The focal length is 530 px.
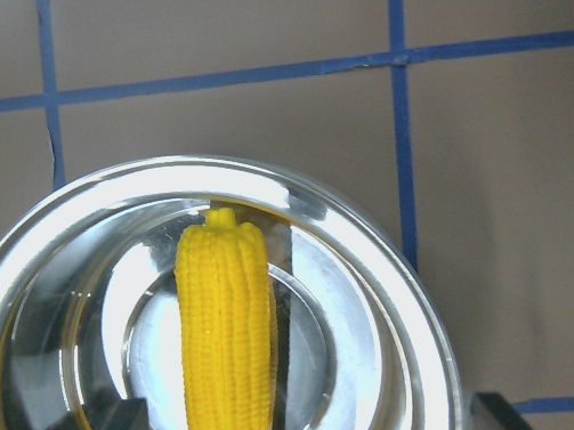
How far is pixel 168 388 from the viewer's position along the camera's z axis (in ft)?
1.095

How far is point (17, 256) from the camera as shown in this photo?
24.4 cm

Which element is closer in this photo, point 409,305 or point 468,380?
point 409,305

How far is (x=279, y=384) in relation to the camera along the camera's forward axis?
0.340 metres

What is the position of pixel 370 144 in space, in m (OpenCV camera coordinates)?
(0.055, -0.047, 0.356)

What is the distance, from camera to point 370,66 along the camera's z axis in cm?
35.5

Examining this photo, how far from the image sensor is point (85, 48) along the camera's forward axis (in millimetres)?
369

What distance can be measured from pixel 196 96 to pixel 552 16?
0.237 meters

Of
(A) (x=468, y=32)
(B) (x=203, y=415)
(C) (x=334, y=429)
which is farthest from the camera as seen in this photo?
(A) (x=468, y=32)

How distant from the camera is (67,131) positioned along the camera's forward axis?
371mm

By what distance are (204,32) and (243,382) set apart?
234 mm

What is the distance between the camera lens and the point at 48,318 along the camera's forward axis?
286 millimetres

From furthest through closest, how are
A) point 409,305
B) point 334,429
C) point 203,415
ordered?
point 334,429, point 203,415, point 409,305

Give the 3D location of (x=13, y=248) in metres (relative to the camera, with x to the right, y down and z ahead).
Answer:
(-0.128, 0.015, 0.243)

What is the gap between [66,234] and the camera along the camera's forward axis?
0.248 meters

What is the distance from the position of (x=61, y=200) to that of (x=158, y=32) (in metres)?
0.173

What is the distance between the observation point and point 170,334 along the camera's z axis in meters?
0.333

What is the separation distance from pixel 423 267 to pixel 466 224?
0.129ft

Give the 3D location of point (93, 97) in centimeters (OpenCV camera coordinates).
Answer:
(-13.7, -8.3, 36.9)

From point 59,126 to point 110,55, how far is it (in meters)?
0.062

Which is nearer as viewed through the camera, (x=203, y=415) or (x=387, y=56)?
(x=203, y=415)

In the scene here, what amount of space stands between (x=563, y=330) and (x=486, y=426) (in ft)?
0.826

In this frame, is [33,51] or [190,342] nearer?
[190,342]
